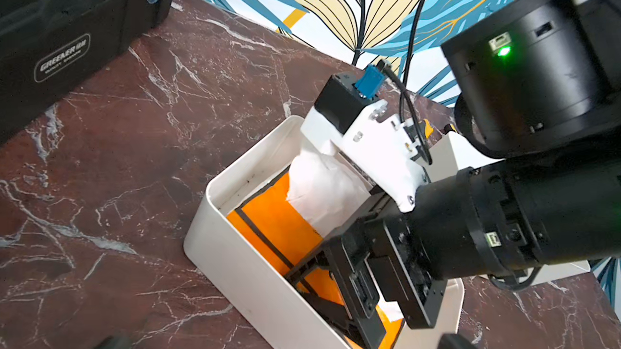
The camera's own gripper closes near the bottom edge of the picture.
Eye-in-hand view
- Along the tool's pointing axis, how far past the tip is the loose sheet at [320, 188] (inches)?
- 6.9 inches
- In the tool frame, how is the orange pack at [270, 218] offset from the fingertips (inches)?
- 0.4 inches to the left / 2.8 inches down / 6.3 inches forward
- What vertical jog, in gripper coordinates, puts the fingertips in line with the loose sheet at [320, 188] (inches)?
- 2.0 inches down
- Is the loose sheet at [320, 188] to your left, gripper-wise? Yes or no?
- No
